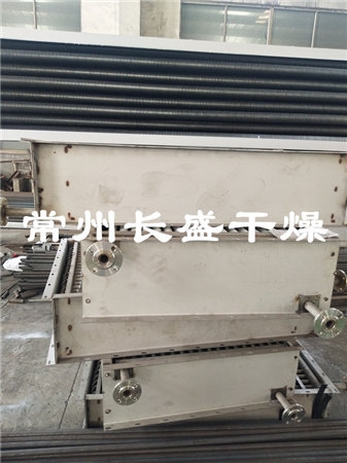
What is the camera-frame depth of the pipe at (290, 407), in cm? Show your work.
Edges: (273, 394), (305, 415)
Real span across the line of sight ≈ 19.1 cm
Span in the image = √((305 - 273)² + (415 - 394)²) = 38 px
Focal length ≈ 350 px
Depth = focal length × real span / span in the image = 350 × 19.1 / 38 = 175.9 cm
